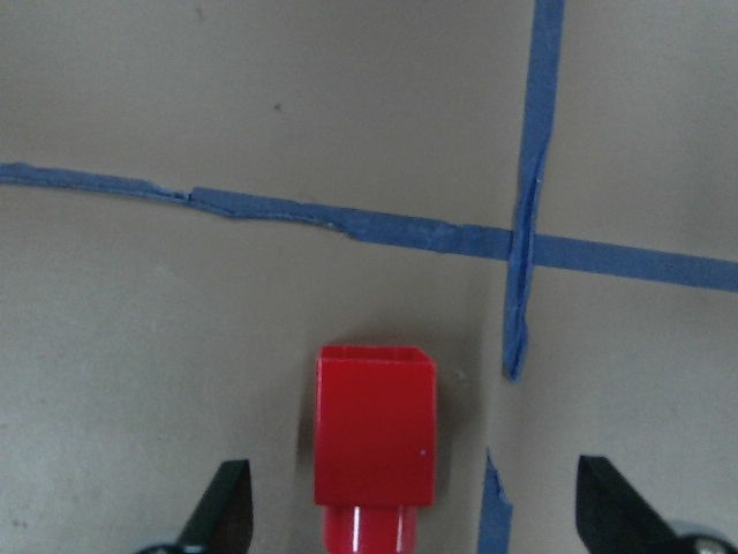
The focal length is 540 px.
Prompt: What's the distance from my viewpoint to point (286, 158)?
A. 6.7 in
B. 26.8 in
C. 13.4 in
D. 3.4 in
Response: A

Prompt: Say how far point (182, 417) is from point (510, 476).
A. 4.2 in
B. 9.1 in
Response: A

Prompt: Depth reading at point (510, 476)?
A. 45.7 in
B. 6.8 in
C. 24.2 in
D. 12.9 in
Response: B

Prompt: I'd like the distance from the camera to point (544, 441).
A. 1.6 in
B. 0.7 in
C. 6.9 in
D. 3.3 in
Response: C

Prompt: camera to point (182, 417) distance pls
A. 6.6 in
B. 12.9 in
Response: A

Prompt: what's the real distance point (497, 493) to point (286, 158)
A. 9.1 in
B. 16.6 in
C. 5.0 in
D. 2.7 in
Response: C

